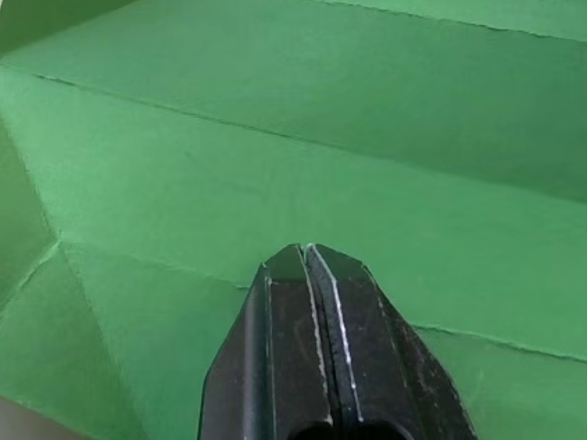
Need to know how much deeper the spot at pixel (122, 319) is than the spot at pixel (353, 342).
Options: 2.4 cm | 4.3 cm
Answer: 2.4 cm
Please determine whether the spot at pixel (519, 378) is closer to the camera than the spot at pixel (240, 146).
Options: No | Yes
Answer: Yes
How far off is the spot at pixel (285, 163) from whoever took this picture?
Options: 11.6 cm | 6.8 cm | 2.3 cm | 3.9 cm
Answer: 11.6 cm
